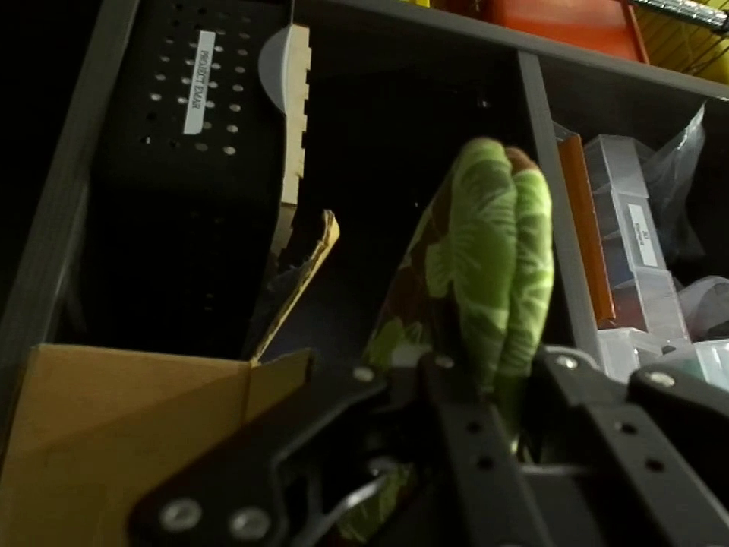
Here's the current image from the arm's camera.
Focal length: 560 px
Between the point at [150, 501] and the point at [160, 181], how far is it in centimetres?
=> 33.5 centimetres
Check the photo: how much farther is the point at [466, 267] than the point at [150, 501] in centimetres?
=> 4.9 centimetres
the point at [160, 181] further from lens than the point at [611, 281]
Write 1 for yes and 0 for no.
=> 0
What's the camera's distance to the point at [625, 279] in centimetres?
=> 59.1 centimetres
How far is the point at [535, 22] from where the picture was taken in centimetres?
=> 68.6 centimetres
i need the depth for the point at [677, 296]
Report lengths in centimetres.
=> 58.9 centimetres
